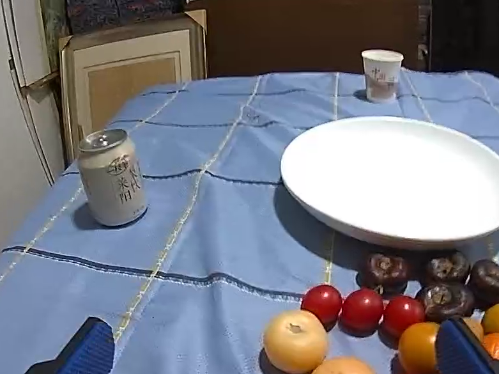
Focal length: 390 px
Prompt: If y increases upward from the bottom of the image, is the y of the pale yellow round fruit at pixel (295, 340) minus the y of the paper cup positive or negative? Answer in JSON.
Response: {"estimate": "negative"}

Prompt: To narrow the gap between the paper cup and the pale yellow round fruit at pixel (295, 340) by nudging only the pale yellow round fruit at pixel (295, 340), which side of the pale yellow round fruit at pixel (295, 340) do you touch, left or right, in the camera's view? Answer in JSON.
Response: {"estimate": "left"}

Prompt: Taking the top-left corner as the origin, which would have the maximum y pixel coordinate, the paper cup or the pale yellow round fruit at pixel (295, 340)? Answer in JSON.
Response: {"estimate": "the pale yellow round fruit"}

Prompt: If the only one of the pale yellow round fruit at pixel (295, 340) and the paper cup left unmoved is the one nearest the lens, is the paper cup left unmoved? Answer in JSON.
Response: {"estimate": "no"}

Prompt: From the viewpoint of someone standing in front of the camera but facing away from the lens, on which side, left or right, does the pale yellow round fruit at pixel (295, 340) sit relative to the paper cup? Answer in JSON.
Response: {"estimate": "left"}

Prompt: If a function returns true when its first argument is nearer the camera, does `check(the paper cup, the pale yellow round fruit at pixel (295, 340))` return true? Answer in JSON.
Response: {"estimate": "no"}

